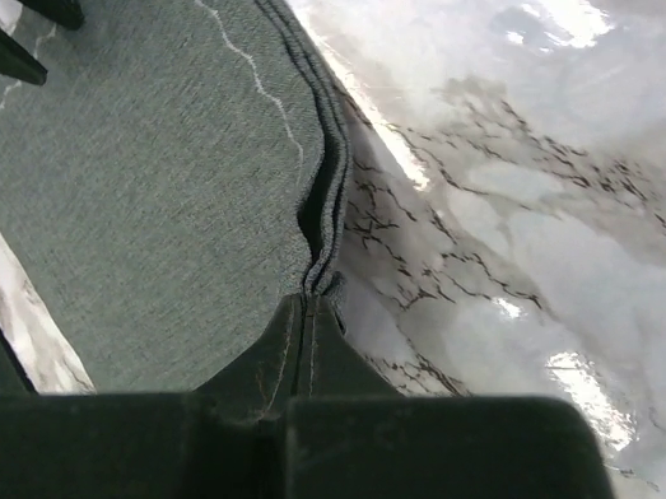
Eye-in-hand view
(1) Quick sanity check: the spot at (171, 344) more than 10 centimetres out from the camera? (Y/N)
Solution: Y.
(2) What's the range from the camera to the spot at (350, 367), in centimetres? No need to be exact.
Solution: 9
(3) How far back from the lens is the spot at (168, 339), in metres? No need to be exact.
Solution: 0.27
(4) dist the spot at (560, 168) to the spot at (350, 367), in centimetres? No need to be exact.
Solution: 10
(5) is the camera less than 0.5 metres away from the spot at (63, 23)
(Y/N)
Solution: Y.
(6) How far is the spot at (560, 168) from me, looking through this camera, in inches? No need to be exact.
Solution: 6
